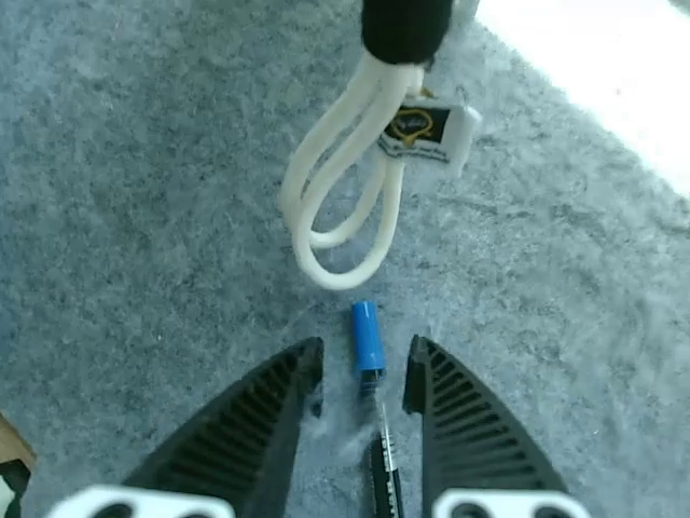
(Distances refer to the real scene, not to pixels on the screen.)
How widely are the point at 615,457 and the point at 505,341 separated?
0.054 m

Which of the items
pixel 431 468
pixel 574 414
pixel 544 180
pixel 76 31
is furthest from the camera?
pixel 76 31

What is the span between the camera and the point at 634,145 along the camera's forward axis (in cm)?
19.9

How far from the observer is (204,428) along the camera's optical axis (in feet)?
0.300

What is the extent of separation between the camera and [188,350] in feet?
0.605

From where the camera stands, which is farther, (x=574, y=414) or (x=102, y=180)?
(x=102, y=180)

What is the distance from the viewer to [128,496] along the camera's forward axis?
7.2 cm

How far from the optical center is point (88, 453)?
0.177m

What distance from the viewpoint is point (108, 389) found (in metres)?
0.182

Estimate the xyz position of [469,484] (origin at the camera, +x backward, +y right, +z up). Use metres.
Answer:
(-0.081, 0.019, -0.037)

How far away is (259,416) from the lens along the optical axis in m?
0.098

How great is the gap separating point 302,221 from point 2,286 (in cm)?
13.2

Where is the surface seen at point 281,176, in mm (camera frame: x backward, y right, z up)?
(-200, -31, 34)

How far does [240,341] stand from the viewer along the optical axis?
0.184 m

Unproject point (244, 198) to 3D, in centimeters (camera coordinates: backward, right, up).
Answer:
(-19.8, -4.6, 2.5)

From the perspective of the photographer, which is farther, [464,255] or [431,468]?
[464,255]

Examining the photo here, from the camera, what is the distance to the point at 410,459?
174mm

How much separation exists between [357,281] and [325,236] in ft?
0.067

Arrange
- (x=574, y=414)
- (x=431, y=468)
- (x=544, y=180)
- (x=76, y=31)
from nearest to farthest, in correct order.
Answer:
(x=431, y=468)
(x=574, y=414)
(x=544, y=180)
(x=76, y=31)

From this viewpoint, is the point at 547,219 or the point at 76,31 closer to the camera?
the point at 547,219

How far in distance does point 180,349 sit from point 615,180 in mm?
183

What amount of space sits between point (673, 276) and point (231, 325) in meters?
0.170

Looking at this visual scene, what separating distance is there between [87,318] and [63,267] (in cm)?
2.4
